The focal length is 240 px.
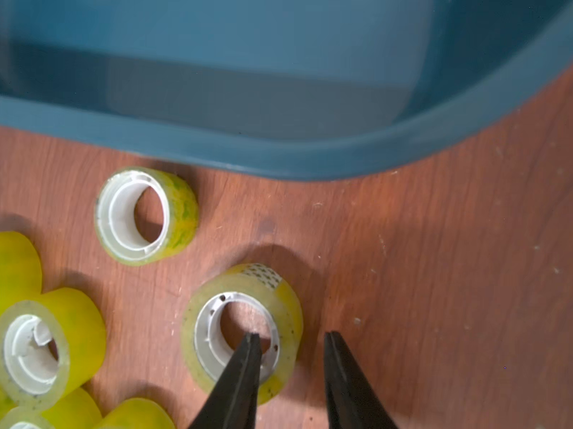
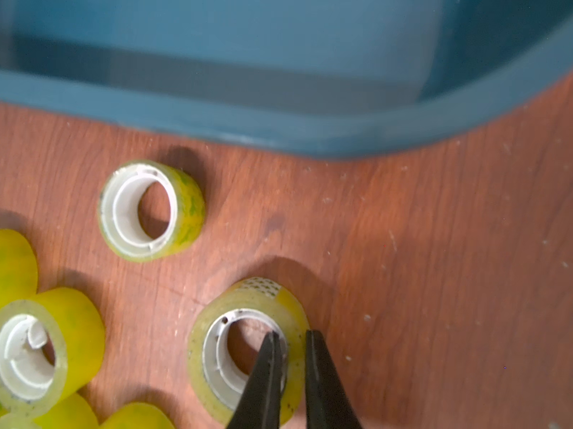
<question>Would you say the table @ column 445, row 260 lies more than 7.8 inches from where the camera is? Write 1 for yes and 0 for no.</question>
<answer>0</answer>
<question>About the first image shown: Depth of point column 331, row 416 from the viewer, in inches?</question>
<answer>3.5</answer>
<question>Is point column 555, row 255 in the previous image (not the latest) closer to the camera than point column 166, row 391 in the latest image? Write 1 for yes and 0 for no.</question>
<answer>1</answer>
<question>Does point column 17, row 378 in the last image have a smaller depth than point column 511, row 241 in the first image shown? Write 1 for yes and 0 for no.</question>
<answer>0</answer>
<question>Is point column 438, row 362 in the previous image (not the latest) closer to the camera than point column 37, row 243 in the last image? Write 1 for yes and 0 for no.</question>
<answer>1</answer>
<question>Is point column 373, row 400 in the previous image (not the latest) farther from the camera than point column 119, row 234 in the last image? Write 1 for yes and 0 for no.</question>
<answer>0</answer>
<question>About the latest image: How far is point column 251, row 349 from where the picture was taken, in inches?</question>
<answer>4.2</answer>
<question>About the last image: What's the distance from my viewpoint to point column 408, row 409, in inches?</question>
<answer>3.8</answer>
